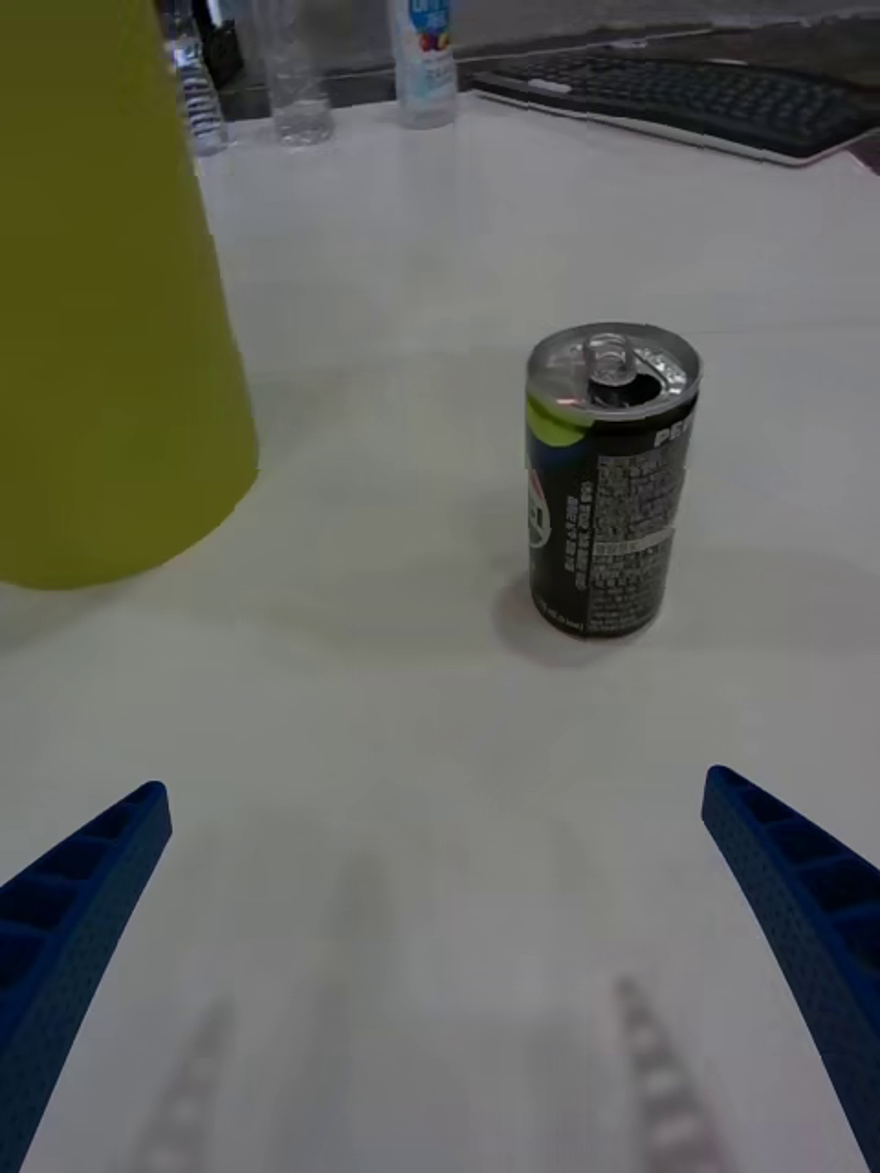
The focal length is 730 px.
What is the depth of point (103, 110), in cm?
22.2
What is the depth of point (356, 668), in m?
0.280
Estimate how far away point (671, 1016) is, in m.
0.187
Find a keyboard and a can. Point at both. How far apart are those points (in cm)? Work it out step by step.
Keyboard: pixel (759, 112), depth ≈ 59.6 cm
Can: pixel (605, 429), depth ≈ 20.3 cm
Gap across the image ≈ 42.2 cm
Depth gap = 59.6 - 20.3 = 39.3 cm
Distance = sqrt(gap across the image^2 + depth gap^2) = sqrt(42.2^2 + 39.3^2) = 57.7 cm
